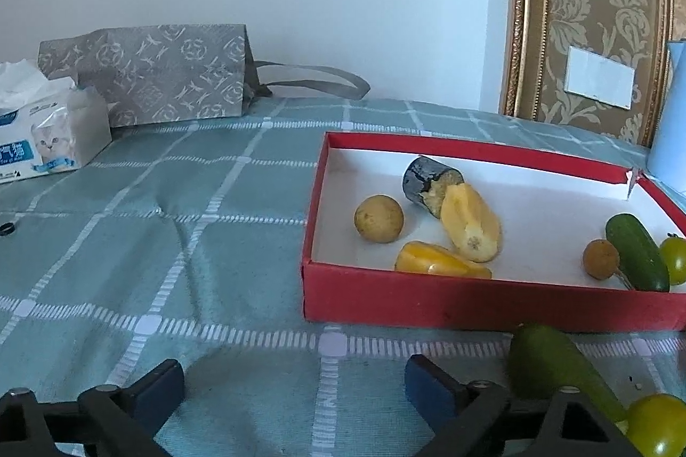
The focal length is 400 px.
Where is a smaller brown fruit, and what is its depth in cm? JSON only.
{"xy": [600, 259], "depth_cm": 19.7}
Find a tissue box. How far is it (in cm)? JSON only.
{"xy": [38, 134], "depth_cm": 32.7}
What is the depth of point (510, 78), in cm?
55.9
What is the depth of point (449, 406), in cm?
10.7
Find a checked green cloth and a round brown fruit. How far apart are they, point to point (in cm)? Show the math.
Checked green cloth: pixel (139, 262), depth: about 22.8 cm
Round brown fruit: pixel (379, 218), depth: about 22.4 cm
Gap across the image: about 14.4 cm
Depth gap = 22.8 - 22.4 = 0.4 cm
Distance = sqrt(gap across the image^2 + depth gap^2) = sqrt(14.4^2 + 0.4^2) = 14.4 cm
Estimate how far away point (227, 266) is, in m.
0.224
